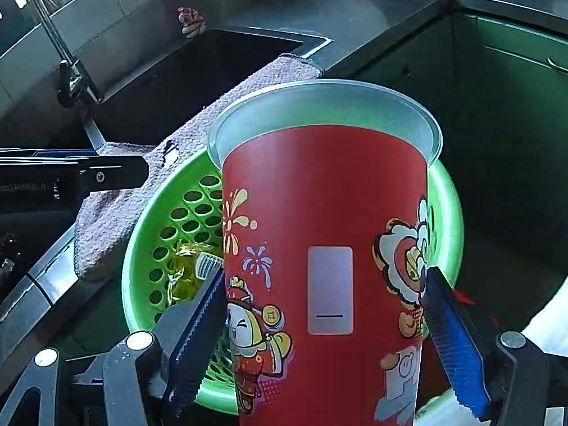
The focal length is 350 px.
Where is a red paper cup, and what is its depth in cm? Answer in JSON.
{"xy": [325, 280], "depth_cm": 8.7}
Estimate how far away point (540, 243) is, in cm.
83.9
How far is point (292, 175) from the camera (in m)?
0.092
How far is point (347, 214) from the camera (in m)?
0.090
